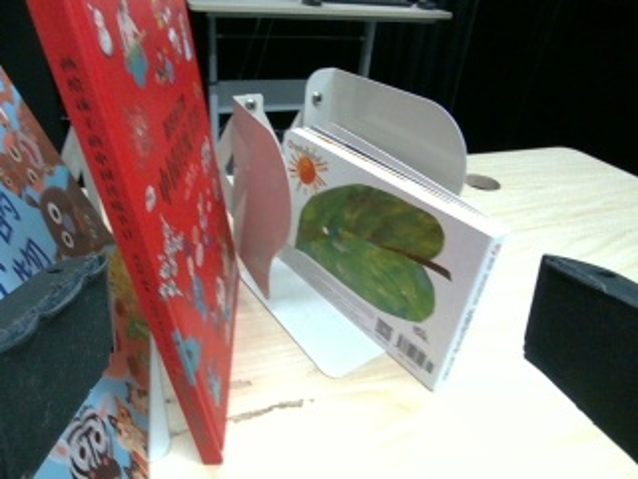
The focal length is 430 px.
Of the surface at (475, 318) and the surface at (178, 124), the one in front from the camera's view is the surface at (178, 124).
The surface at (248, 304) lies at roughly 35.2 cm from the camera.
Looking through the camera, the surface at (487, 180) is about 60.9 cm away.
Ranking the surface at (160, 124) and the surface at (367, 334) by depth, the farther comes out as the surface at (367, 334).
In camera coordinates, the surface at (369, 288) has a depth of 32.0 cm.
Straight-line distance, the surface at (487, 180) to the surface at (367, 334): 36.4 cm.
